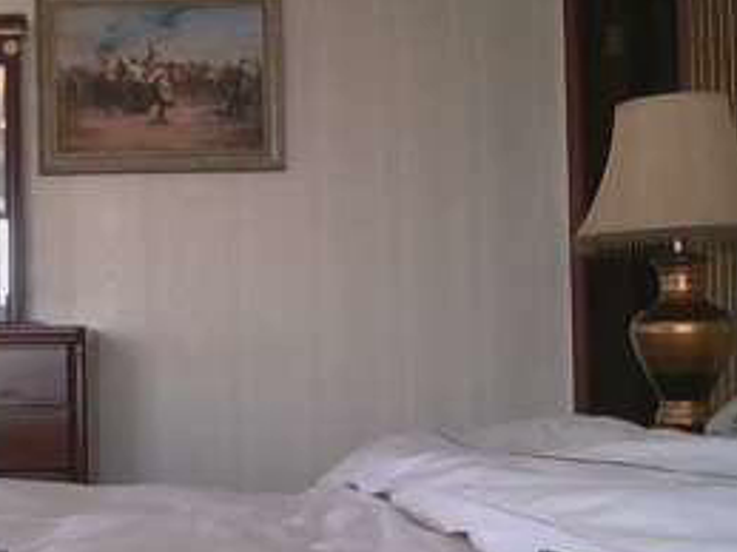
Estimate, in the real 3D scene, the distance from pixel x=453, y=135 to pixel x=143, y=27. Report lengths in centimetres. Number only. 105.9
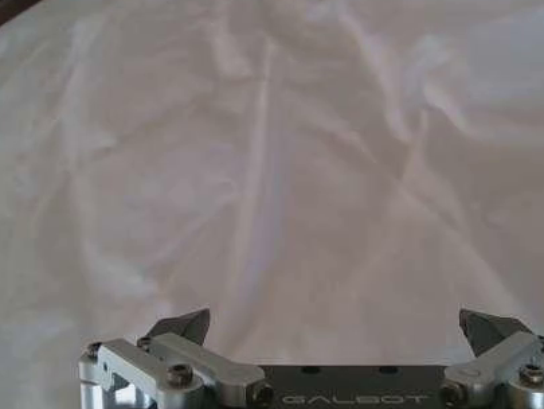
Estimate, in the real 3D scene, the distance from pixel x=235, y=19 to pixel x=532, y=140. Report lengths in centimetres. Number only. 42.0
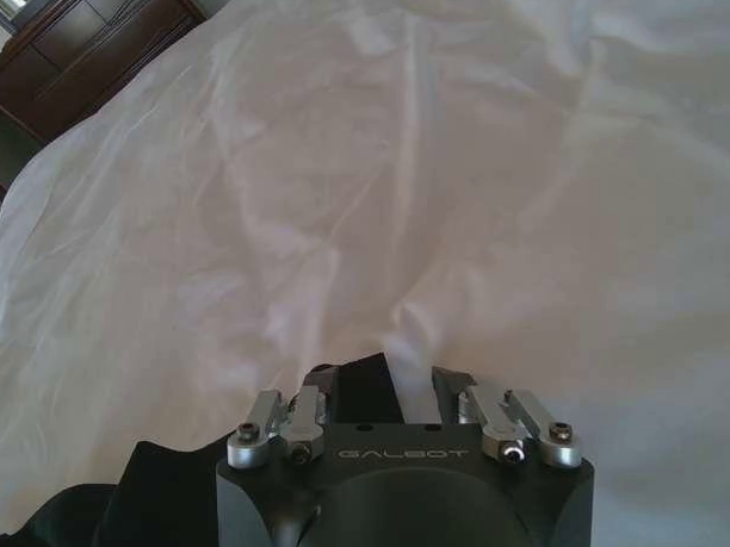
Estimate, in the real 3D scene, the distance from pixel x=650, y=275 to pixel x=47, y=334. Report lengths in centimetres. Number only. 55.4
